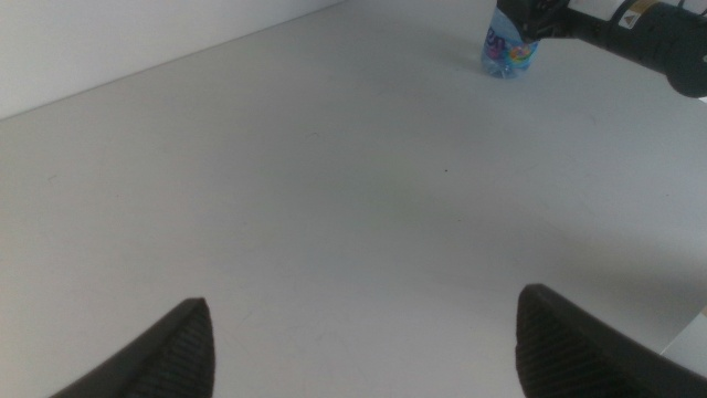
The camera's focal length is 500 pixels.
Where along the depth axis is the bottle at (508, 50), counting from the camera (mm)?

625 mm

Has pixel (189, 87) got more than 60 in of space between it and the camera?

no

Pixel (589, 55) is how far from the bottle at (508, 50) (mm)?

168 mm

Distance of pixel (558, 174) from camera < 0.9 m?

yes

